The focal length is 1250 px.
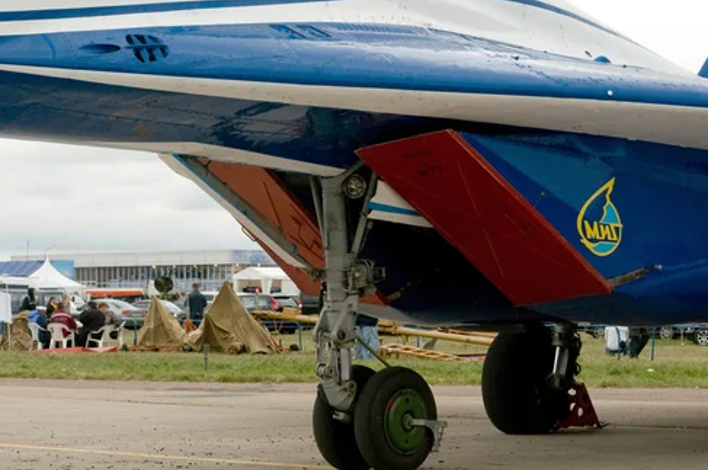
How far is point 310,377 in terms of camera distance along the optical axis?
19.1m

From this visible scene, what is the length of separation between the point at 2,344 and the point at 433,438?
2520 cm

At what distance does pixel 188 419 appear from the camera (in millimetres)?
13104

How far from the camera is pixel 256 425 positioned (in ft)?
40.7

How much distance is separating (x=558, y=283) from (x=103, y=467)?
358 centimetres

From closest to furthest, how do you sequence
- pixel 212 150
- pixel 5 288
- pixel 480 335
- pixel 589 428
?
pixel 212 150
pixel 589 428
pixel 480 335
pixel 5 288

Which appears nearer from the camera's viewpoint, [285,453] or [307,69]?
[307,69]

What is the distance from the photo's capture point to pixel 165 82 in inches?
278

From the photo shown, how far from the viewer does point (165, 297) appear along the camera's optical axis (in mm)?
68461

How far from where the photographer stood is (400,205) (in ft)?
28.4

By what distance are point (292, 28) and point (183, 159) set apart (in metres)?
1.62

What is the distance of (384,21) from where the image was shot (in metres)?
8.59

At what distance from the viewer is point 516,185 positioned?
323 inches

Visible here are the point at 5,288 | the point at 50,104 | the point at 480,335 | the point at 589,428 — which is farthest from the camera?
the point at 5,288

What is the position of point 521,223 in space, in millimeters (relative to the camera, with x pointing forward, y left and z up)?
(8223, -1092, 76)

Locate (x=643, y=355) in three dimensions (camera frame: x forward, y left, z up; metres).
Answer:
(25.94, -5.94, -2.48)

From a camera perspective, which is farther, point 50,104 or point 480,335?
point 480,335

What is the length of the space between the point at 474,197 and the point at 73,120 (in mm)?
2616

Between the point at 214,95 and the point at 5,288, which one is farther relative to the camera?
the point at 5,288

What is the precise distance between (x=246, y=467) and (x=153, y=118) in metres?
2.88

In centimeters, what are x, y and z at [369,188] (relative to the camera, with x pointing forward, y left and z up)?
(869, -11, 32)

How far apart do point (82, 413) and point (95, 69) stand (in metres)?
7.69

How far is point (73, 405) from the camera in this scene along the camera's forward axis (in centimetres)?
1483
